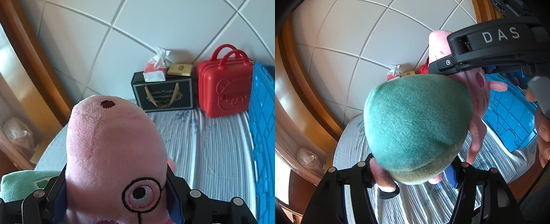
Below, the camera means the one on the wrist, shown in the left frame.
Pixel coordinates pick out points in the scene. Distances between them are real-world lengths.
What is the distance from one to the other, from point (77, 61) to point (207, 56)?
701 mm

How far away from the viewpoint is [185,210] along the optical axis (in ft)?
0.217

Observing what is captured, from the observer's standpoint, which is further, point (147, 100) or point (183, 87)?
point (147, 100)

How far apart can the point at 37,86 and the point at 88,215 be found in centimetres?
96.9

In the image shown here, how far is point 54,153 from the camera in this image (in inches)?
28.60

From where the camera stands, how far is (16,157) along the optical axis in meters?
1.218

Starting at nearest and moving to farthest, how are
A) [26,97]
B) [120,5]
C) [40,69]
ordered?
[120,5]
[40,69]
[26,97]

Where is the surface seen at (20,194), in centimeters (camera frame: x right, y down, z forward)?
(-8.7, 6.2, 8.1)

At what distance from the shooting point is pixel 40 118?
1017 mm

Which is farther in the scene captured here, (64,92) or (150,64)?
(64,92)

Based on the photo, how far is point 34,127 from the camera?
1.289 m

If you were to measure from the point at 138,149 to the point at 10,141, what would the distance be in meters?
1.655

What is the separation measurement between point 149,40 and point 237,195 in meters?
0.717

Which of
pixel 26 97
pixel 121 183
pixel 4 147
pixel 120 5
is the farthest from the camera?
pixel 4 147

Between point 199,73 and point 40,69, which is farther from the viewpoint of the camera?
point 40,69

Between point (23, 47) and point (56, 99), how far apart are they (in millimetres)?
410

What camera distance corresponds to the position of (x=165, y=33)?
25.13 inches

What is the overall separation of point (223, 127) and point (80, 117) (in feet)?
2.172

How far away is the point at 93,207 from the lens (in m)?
0.075

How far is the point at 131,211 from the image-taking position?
7.6 cm

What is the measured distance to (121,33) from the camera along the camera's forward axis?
67.8 centimetres

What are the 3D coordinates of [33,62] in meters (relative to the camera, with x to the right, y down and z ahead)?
(-0.597, -0.306, 0.730)

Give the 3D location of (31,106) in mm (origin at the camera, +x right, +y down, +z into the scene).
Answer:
(-766, -54, 945)
